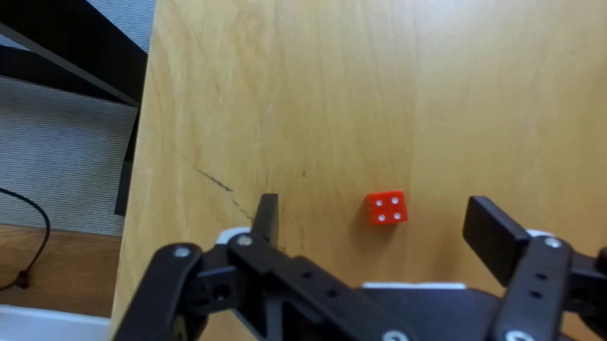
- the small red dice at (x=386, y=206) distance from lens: 6 inches
